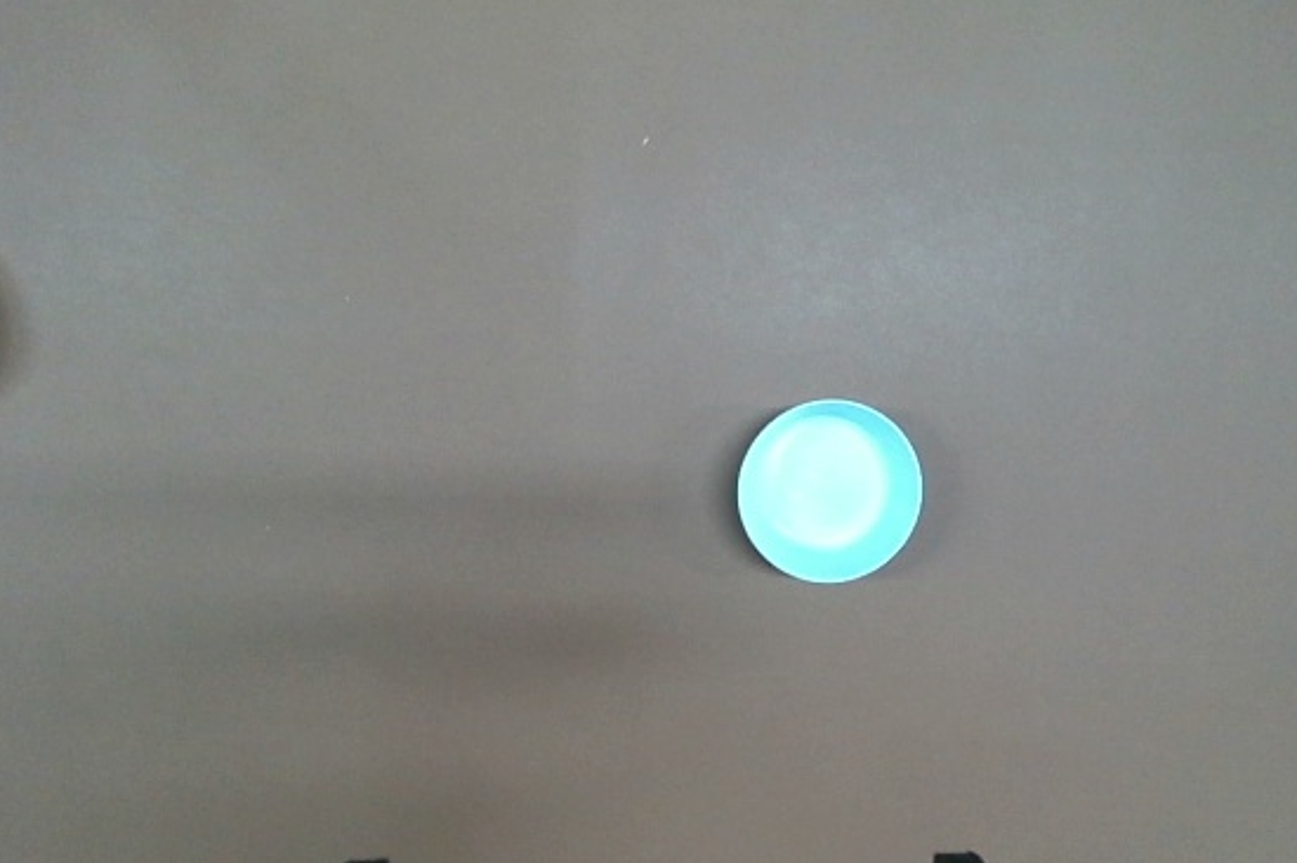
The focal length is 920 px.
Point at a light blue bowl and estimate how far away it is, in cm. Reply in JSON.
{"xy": [833, 493], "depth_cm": 63.7}
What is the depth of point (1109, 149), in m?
0.593
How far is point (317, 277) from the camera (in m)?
0.609
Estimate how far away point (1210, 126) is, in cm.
59.0
